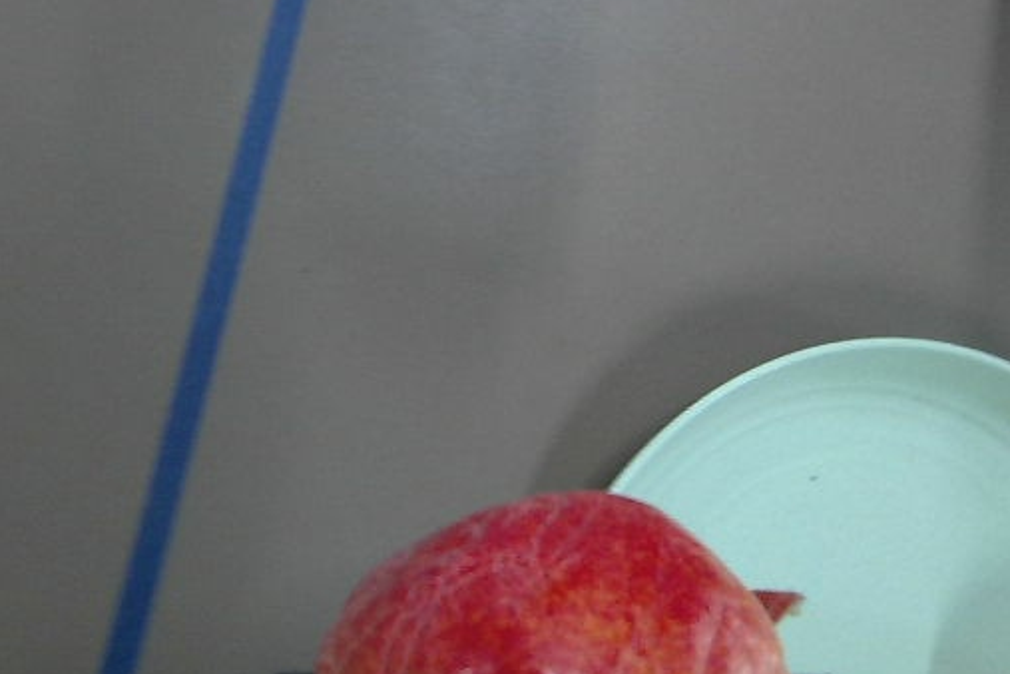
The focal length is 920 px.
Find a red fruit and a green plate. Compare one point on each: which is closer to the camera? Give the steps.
Red fruit: at (584, 587), depth: about 14.1 cm
Green plate: at (917, 485), depth: about 31.0 cm
Comparison: 14.1 < 31.0
Closer: red fruit
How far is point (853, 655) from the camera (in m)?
0.297
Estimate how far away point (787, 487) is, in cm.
30.1
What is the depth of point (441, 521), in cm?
28.8
